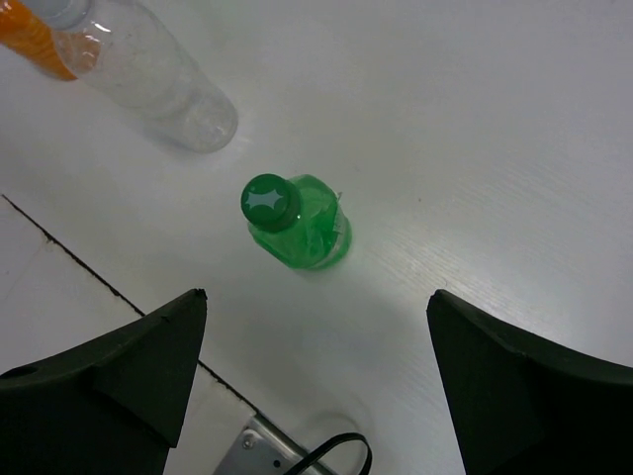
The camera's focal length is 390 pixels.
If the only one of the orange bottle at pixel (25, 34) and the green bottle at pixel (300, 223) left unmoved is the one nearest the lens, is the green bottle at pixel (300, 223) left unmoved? yes
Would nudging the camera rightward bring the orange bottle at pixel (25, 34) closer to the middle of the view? no
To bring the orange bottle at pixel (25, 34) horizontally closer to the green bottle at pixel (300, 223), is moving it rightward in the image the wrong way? no
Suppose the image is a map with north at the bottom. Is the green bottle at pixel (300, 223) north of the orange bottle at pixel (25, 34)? yes
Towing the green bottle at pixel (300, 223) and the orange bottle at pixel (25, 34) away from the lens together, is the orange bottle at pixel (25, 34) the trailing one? no
